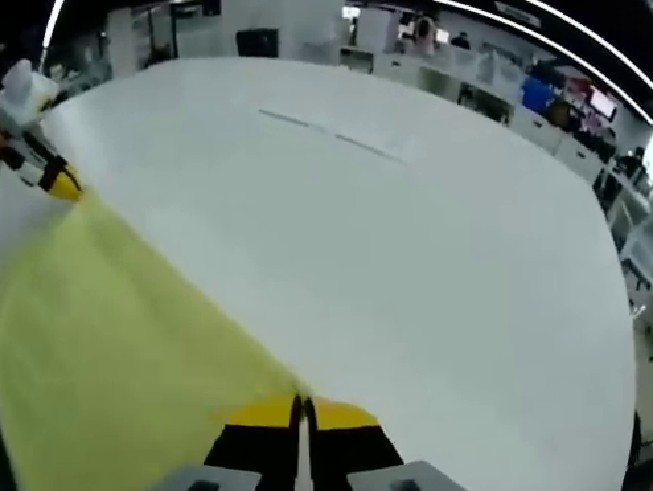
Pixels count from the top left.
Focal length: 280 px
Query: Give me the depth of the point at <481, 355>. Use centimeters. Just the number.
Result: 17.5
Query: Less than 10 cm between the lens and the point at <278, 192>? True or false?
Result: false
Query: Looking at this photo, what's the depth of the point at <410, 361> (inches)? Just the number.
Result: 6.7
